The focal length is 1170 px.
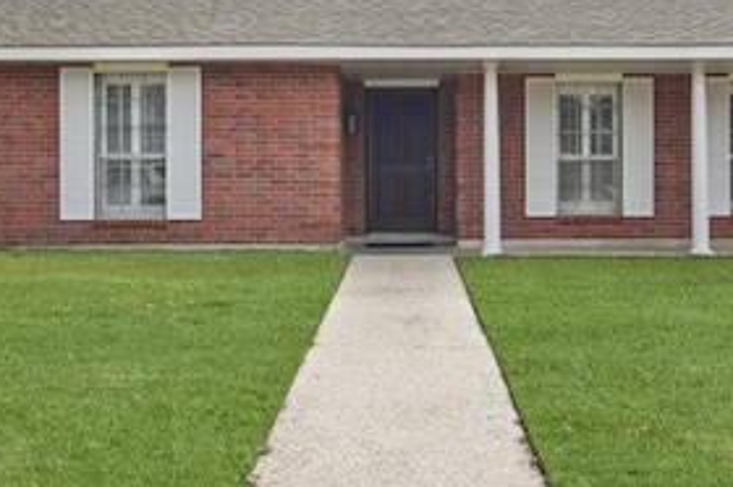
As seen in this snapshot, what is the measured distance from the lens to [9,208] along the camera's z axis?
15.1m

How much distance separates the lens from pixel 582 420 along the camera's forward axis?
5.82 meters

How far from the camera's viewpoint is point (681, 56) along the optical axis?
1399 cm

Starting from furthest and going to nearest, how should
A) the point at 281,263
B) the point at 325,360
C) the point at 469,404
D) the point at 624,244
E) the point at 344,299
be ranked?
the point at 624,244
the point at 281,263
the point at 344,299
the point at 325,360
the point at 469,404

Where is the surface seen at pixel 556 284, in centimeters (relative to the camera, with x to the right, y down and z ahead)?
(182, 38, 1119)

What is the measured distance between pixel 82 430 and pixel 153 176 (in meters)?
9.75

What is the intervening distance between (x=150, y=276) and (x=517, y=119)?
591cm

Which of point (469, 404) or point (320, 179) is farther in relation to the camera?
point (320, 179)

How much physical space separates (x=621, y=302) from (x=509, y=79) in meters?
6.22

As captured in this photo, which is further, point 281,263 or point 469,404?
point 281,263

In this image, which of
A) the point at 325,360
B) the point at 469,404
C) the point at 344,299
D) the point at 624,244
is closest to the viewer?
the point at 469,404

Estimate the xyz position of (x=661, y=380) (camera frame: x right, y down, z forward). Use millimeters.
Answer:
(1678, 779, 6669)

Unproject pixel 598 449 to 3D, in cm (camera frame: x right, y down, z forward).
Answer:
(104, 92, 530)

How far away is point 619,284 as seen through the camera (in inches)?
437

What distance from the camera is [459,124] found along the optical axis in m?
15.5

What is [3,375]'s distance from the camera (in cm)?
688

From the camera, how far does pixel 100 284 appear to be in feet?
35.9

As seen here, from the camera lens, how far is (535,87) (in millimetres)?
15314

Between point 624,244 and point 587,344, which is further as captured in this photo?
point 624,244

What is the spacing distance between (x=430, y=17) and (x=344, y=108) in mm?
1708

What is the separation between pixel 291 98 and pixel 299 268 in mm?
3038

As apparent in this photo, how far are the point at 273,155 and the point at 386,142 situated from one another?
90.6 inches

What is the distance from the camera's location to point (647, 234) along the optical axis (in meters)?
15.5
